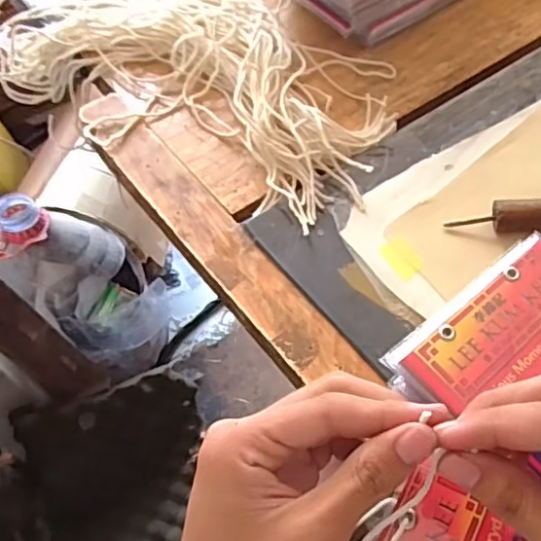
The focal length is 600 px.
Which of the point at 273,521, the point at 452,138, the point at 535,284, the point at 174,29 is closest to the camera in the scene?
the point at 273,521

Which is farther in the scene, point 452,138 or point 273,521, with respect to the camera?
point 452,138

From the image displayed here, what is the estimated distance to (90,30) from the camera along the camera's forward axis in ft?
1.669

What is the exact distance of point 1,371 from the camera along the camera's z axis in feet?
3.373

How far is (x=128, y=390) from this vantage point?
1.122m

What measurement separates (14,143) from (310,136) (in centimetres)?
122.0

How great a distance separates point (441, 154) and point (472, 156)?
0.022 meters

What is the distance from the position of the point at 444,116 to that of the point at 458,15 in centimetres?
13.1

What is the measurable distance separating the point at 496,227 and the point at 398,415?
0.201m

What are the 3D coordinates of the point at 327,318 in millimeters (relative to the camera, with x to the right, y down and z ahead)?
(37, 29, 356)

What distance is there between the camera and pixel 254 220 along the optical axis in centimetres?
40.2

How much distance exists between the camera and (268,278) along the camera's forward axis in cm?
37.8

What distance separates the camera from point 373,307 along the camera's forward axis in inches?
13.87

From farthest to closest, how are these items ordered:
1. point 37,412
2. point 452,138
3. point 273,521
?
1. point 37,412
2. point 452,138
3. point 273,521

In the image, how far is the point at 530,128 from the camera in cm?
41.8

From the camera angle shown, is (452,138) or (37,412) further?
(37,412)

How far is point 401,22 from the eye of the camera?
49.3 centimetres

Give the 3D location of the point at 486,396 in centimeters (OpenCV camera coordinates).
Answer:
(8.3, 4.8, 21.3)

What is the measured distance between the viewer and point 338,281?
1.208ft

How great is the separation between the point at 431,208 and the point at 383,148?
0.206ft

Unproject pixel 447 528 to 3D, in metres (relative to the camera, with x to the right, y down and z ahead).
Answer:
(0.076, 0.111, 0.237)

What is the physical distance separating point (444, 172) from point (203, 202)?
0.165 m

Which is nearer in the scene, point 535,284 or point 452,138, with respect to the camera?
point 535,284
